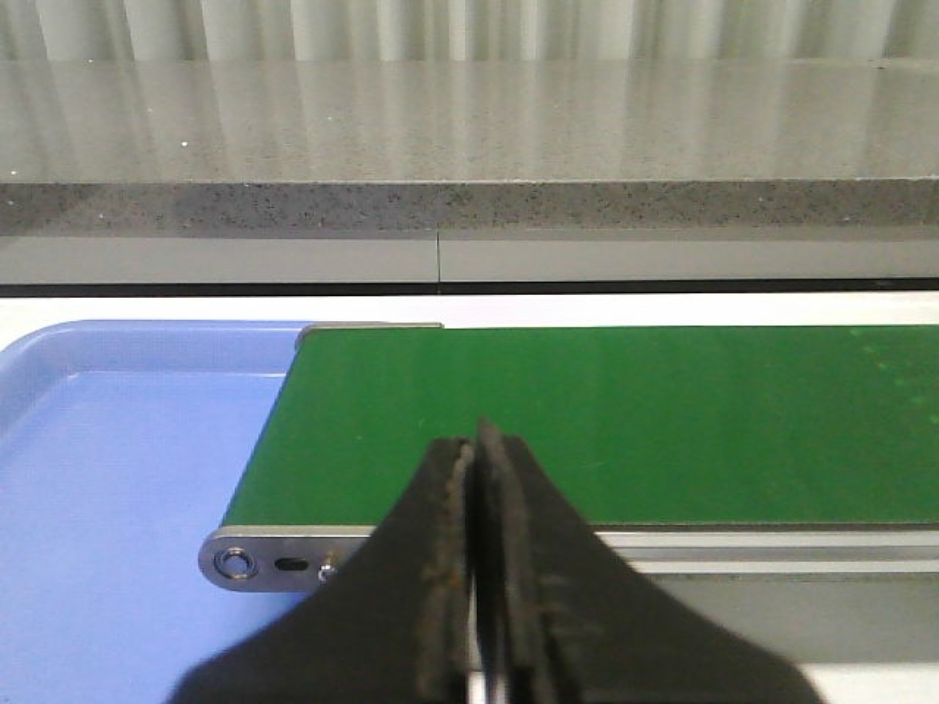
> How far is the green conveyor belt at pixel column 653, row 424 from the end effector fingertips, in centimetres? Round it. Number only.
21
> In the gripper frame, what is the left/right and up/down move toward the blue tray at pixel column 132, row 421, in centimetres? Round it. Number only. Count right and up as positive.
[-19, -13]
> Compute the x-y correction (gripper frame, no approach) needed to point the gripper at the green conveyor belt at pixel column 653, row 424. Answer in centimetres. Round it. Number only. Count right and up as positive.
[8, -8]
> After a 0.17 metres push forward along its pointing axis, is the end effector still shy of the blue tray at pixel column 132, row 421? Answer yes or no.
yes
